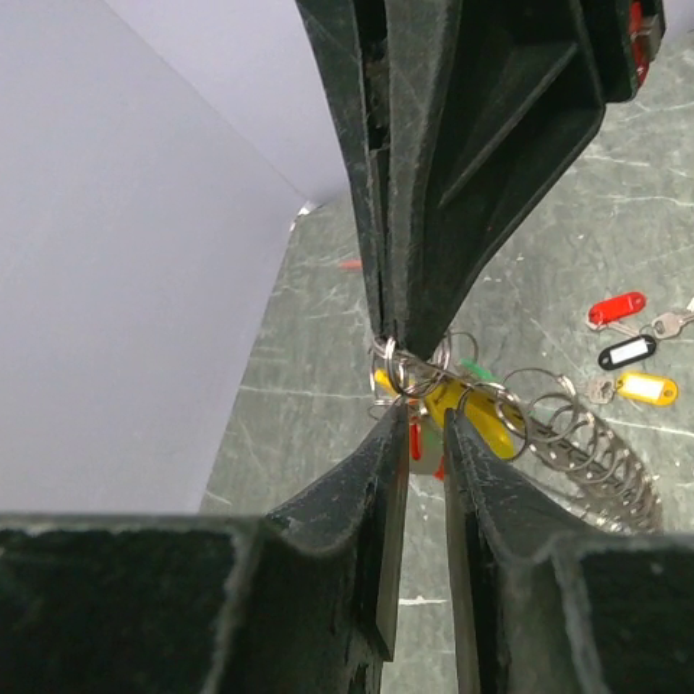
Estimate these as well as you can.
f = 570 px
Operator: Scanning the picture left to right like English text, which would you reach first, the silver key @ (x=668, y=324) or the yellow tag @ (x=443, y=398)?
A: the silver key
B: the yellow tag
Robot: B
Operator: Pushing the yellow tag @ (x=443, y=398) over toward the silver key @ (x=668, y=324): left or right, camera view?
A: left
B: right
Robot: B
